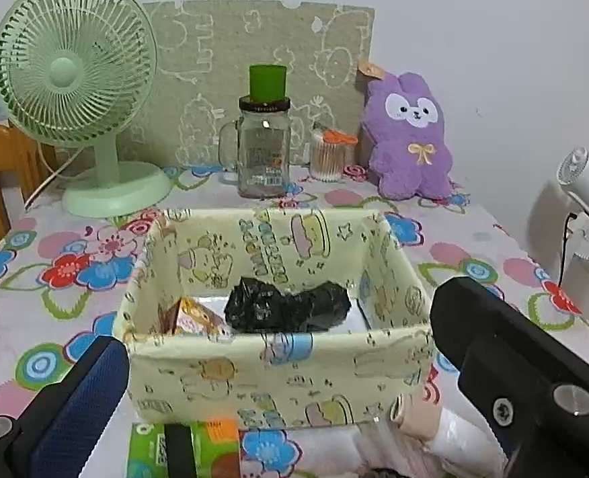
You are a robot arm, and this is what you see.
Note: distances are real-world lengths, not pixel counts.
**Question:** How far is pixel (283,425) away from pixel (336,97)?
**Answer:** Roughly 22.1 inches

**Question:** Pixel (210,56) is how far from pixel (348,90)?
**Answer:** Roughly 9.5 inches

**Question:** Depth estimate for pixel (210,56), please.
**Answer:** Roughly 24.3 inches

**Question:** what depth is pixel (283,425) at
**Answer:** Roughly 10.5 inches

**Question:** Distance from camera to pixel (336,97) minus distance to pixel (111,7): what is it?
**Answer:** Roughly 12.0 inches

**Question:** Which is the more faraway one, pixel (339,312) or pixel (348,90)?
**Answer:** Pixel (348,90)

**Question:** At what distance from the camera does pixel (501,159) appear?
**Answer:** Roughly 30.6 inches

